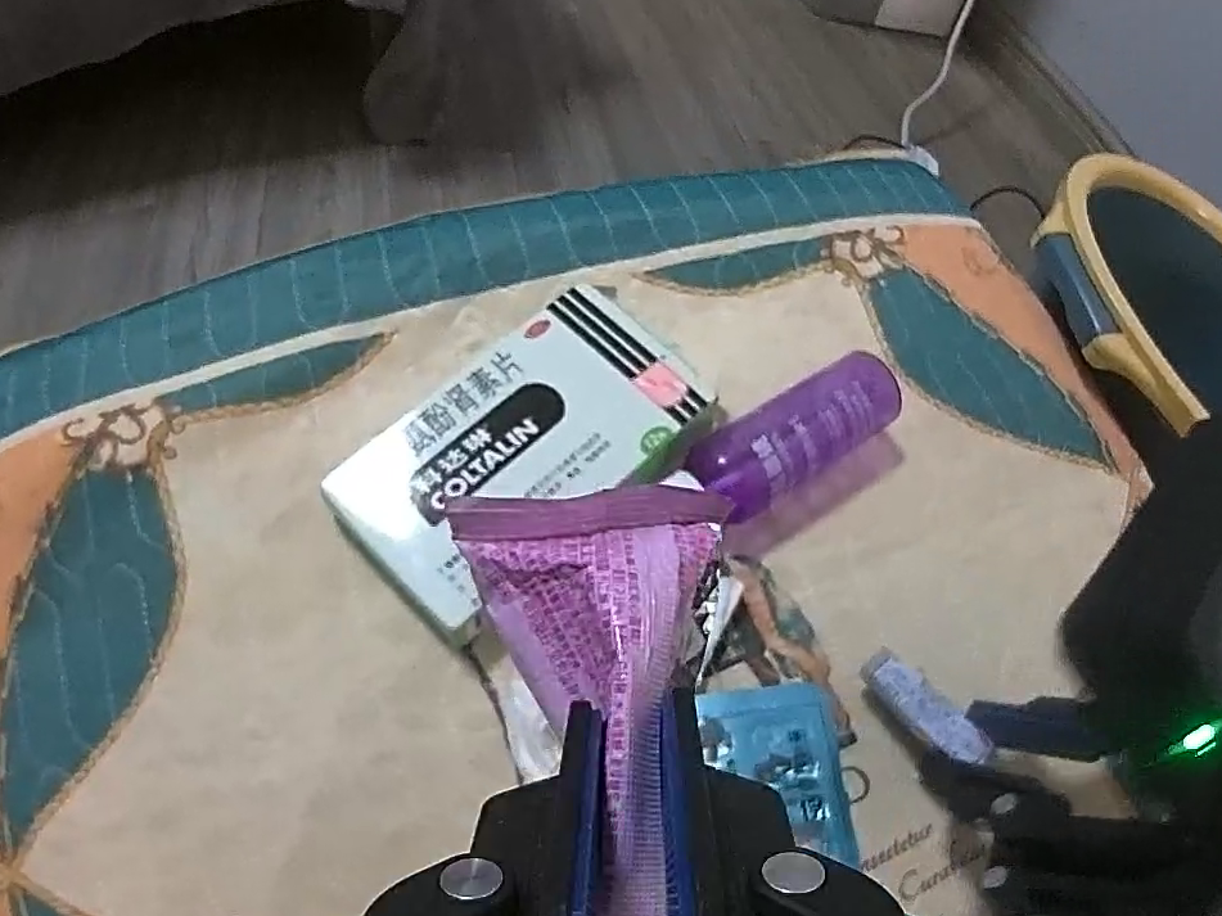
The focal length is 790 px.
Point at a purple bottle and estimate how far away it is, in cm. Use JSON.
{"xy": [774, 449], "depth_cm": 26.4}
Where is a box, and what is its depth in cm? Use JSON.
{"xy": [573, 407], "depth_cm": 27.0}
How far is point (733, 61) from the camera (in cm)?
82.0
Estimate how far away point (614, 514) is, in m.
0.131
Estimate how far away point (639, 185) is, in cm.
33.6
